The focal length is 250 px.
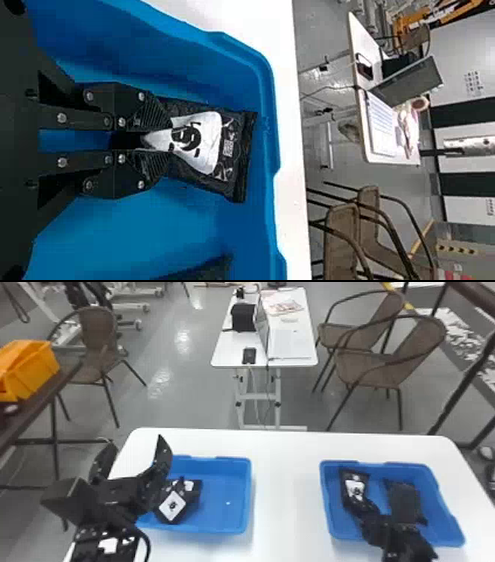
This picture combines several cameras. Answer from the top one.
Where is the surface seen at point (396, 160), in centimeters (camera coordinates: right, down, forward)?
(69.0, 10.2, 119.5)

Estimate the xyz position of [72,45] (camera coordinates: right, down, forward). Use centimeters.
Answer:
(-12.8, -6.8, 18.1)

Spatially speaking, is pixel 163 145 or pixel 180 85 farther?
pixel 180 85

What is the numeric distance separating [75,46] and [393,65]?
4.425 feet

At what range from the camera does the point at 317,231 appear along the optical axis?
1981 millimetres

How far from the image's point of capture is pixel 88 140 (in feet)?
0.633

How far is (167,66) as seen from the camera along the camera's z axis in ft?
0.755

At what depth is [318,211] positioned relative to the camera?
2.083m

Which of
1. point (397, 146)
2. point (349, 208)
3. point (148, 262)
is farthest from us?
point (349, 208)

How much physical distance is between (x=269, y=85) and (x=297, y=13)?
221.8 cm

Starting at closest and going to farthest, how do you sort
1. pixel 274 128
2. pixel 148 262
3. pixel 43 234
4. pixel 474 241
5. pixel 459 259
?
1. pixel 43 234
2. pixel 148 262
3. pixel 274 128
4. pixel 459 259
5. pixel 474 241

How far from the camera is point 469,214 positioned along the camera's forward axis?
6748mm

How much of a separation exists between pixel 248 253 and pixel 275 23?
36.0 cm

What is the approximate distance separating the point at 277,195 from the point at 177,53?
24.7 centimetres

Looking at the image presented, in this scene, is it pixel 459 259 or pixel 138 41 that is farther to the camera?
pixel 459 259

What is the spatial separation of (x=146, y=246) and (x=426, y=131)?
8.537 m

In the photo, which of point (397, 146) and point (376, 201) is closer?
point (397, 146)

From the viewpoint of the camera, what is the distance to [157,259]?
22.0 cm

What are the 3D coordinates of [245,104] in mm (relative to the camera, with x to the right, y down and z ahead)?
(-6, -37, 271)

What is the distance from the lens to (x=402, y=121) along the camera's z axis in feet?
4.581

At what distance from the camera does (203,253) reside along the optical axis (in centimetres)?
25.9

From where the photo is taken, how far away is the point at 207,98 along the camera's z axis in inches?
11.39

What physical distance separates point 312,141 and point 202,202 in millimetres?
1888
